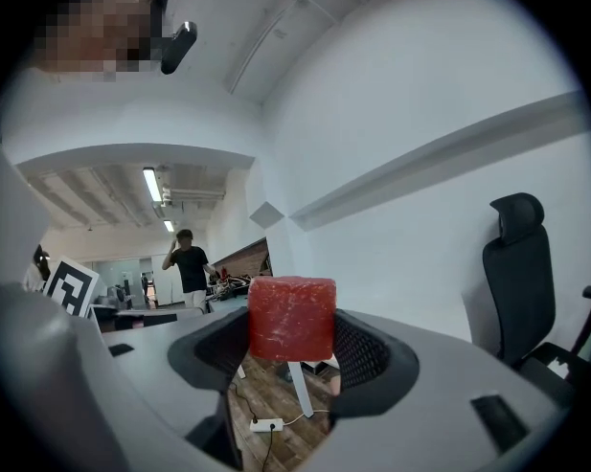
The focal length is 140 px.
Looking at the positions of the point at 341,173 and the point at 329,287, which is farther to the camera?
the point at 341,173

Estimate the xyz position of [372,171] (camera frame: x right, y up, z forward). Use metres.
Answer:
(0.408, 0.342, 0.682)

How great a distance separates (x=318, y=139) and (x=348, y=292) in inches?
44.54

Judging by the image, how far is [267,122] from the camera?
1404 mm

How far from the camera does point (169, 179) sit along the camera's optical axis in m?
2.365

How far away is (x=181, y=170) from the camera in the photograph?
231.0 centimetres

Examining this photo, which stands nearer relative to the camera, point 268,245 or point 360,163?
point 360,163

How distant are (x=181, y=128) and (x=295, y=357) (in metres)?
1.626

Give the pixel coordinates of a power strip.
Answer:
(267, 425)

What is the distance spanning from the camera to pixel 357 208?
907mm

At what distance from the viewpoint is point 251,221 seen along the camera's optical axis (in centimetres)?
197.8

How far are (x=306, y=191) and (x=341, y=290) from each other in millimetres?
794

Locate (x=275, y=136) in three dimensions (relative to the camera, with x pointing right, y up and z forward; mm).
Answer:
(-205, 1020, 1305)

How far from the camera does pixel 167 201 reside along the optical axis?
246.4 cm

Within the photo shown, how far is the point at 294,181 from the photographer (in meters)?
1.131

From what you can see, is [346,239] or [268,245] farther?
[268,245]

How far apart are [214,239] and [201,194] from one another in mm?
1963

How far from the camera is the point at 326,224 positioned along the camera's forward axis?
112.2 centimetres
